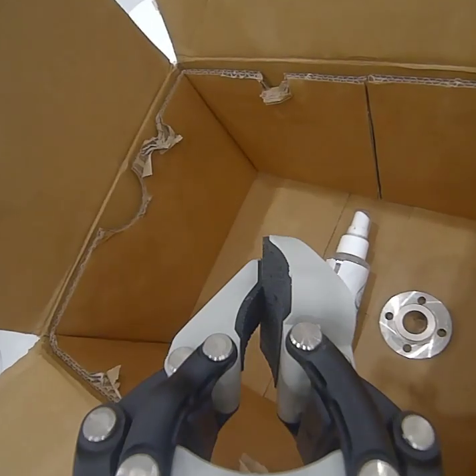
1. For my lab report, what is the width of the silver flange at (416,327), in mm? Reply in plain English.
The breadth of the silver flange at (416,327) is about 57 millimeters.
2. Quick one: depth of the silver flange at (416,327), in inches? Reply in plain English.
The camera sees the silver flange at (416,327) at a depth of 10.6 inches.
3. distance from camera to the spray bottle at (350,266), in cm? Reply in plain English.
Looking through the camera, the spray bottle at (350,266) is about 27.8 centimeters away.
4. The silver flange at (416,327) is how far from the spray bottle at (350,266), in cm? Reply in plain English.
Taking depth into account, the spray bottle at (350,266) and the silver flange at (416,327) are 7.6 centimeters apart.
